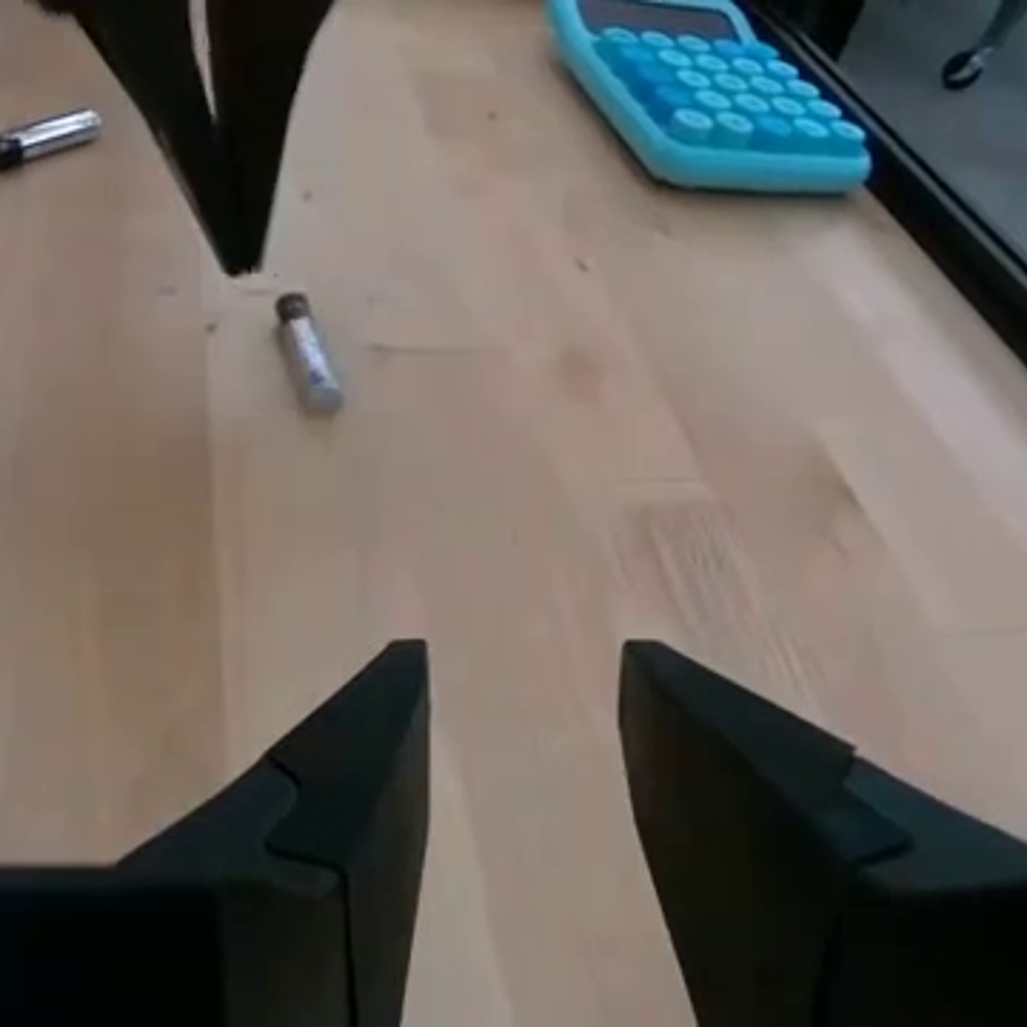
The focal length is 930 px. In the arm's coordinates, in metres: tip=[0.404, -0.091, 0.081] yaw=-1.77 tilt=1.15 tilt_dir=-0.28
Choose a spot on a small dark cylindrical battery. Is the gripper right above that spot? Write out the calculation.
Small dark cylindrical battery: at (38, 141)
Spot straight below the gripper: (414, 942)
Gap right in the picture ≈ -0.137 m
Gap up in the picture ≈ 0.244 m
Picture right, in the arm's axes = (cos(yaw), sin(yaw)) = (cos(-1.77), sin(-1.77)) = (-0.198, -0.980)
Picture up, in the arm's axes = (-sin(yaw), cos(yaw)) = (0.980, -0.198)
Move = gap right × picture right + gap up × picture up = -0.137 × (-0.198, -0.980) + 0.244 × (0.980, -0.198) = (0.266, 0.086) m
Goal = tip + move = (0.404, -0.091) + (0.266, 0.086) = (0.670, -0.005) m
Length of the move = √(0.266² + 0.086²) = 0.280 m
Lined up (within 0.02 m)? 0.280 ≥ 0.02, so no
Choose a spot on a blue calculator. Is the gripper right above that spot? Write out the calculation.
Blue calculator: at (728, 126)
Spot straight below the gripper: (414, 942)
Gap right in the picture ≈ 0.115 m
Gap up in the picture ≈ 0.311 m
Picture right, in the arm's axes = (cos(yaw), sin(yaw)) = (cos(-1.77), sin(-1.77)) = (-0.198, -0.980)
Picture up, in the arm's axes = (-sin(yaw), cos(yaw)) = (0.980, -0.198)
Move = gap right × picture right + gap up × picture up = 0.115 × (-0.198, -0.980) + 0.311 × (0.980, -0.198) = (0.282, -0.174) m
Goal = tip + move = (0.404, -0.091) + (0.282, -0.174) = (0.686, -0.265) m
Length of the move = √(0.282² + (-0.174)²) = 0.331 m
Lined up (within 0.02 m)? 0.331 ≥ 0.02, so no
